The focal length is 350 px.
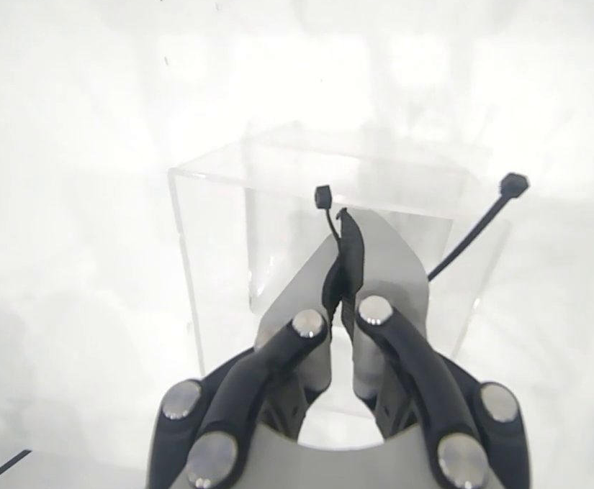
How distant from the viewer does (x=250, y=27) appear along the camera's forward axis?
106 mm

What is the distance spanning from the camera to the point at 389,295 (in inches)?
3.51

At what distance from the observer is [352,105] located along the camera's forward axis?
109mm

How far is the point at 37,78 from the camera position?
0.137m

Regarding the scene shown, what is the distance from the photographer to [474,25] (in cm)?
8.7

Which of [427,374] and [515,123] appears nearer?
[427,374]

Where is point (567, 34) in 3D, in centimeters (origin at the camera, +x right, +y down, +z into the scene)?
(7.9, -6.1, 8.1)

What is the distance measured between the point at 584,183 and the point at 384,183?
7.0 centimetres

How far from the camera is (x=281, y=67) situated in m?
0.109

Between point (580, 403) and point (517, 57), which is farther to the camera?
point (580, 403)

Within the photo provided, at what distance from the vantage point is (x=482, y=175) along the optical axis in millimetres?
107

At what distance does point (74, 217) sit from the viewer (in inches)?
6.71

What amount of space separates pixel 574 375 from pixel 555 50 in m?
0.148

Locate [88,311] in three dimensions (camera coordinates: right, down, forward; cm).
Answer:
(-11.4, 3.8, 20.6)

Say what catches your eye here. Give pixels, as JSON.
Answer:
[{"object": "small clear box", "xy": [214, 249]}, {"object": "black zip tie", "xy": [322, 196]}]

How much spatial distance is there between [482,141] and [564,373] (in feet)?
0.417

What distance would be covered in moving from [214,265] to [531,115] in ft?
0.468

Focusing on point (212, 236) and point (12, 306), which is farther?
point (12, 306)
